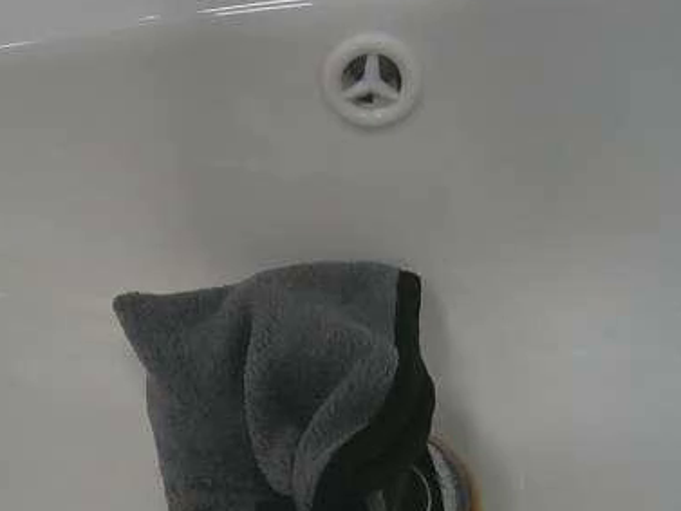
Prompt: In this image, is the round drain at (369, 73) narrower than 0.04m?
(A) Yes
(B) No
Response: A

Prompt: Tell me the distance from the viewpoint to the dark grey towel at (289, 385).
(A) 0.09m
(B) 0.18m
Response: B

